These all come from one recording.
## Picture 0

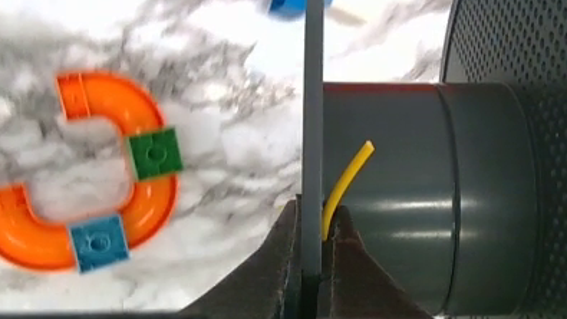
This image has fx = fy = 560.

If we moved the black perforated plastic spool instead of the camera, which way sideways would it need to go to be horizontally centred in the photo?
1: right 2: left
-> 2
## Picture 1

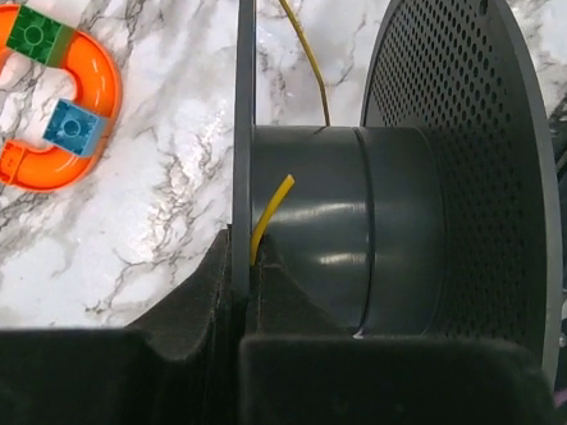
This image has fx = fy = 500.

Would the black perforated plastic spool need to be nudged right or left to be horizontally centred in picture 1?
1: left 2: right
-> 1
